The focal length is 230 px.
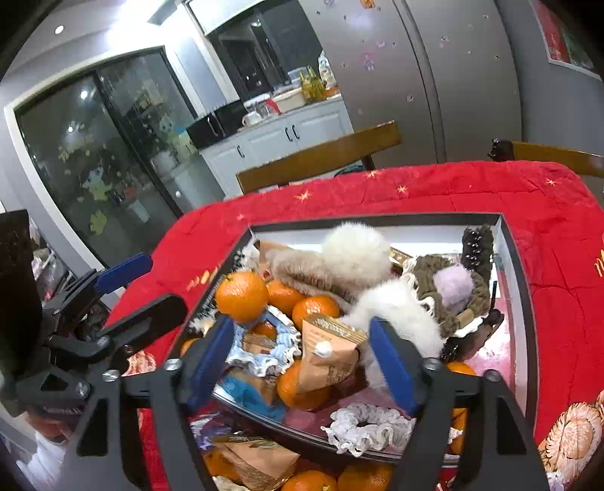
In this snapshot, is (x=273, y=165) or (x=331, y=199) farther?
(x=273, y=165)

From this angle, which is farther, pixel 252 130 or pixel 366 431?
pixel 252 130

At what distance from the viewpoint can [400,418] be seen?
0.105 metres

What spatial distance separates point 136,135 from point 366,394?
2.035 metres

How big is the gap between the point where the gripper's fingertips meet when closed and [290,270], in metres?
0.062

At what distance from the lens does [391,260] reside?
156 mm

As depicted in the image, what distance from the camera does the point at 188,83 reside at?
5.125 feet

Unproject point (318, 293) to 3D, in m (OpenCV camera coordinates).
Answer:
(0.014, 0.029, 0.185)

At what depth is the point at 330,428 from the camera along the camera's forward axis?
10.8 centimetres

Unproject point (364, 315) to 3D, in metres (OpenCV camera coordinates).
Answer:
(0.034, 0.032, 0.120)

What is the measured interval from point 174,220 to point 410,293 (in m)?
1.994

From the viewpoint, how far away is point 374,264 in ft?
0.496

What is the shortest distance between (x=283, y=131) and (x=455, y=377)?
1695 mm

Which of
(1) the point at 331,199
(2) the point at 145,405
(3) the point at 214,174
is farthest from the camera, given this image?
(3) the point at 214,174

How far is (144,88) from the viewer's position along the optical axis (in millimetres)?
1252

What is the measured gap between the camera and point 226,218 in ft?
1.526

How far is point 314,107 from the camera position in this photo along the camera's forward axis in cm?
129.1

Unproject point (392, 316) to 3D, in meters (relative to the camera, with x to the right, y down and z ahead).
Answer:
(0.044, 0.029, 0.105)

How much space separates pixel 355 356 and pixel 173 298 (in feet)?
0.339

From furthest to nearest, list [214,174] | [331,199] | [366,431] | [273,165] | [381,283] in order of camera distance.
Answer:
[214,174], [273,165], [331,199], [381,283], [366,431]

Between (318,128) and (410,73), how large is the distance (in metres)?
0.802

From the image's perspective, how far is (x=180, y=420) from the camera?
0.045 m

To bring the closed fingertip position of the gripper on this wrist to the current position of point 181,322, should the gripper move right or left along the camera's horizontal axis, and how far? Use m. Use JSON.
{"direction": "left", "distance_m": 0.065}

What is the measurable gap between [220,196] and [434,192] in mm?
2197

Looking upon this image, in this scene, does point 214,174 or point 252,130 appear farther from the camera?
point 214,174

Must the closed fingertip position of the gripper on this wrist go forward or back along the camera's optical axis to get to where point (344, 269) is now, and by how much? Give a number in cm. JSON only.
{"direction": "forward", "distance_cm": 2.9}

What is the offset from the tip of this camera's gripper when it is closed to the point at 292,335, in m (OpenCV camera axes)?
(-0.008, 0.022, 0.036)
